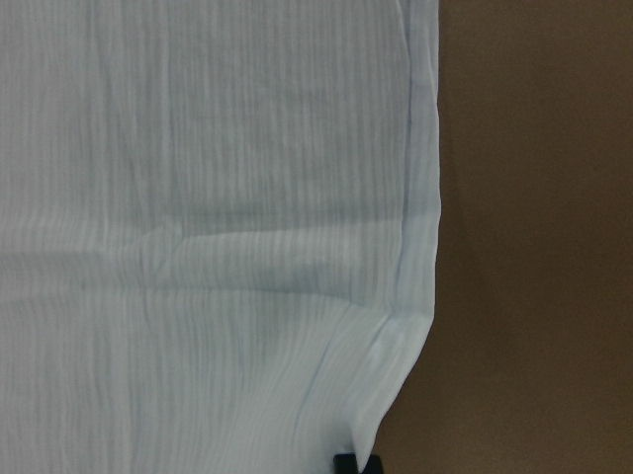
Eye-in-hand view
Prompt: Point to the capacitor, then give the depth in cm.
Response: This image doesn't seem to have a capacitor in it.

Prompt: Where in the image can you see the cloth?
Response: x=396, y=346

